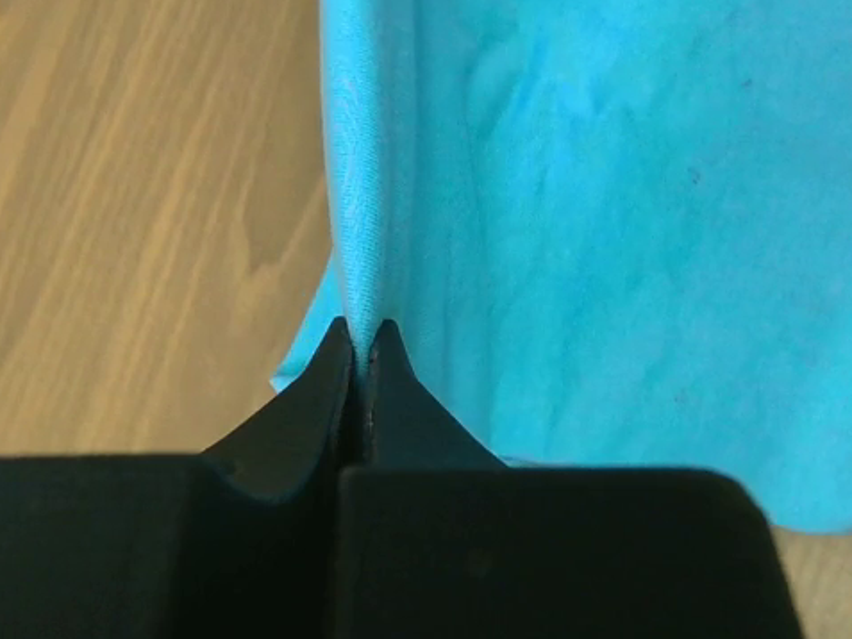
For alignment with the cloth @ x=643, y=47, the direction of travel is right.
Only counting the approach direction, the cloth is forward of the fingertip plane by 103 mm.
